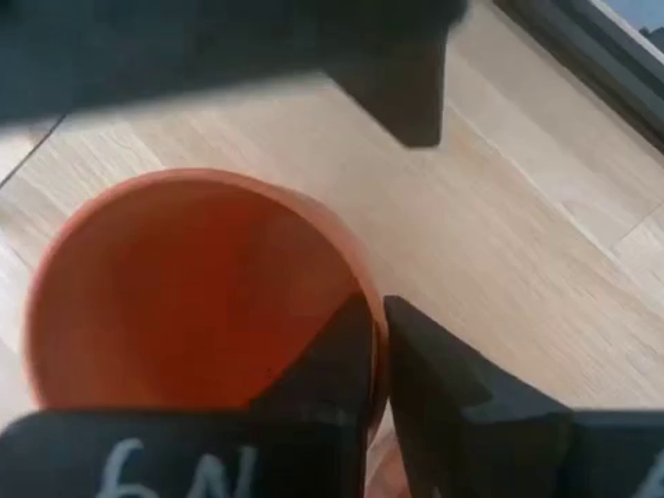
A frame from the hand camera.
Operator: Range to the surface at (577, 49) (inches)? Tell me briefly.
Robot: Around 8.3 inches.
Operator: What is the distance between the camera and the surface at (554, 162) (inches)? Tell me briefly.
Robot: That's 8.2 inches.
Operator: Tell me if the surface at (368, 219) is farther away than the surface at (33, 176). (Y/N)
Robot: N.
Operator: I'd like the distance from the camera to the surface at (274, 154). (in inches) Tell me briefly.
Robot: About 8.7 inches.
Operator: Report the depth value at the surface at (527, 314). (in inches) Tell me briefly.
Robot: Somewhere near 7.7 inches.
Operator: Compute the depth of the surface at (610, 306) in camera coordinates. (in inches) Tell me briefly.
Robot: About 7.3 inches from the camera.
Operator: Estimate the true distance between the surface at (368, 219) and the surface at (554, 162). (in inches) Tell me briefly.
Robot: approx 3.6 inches
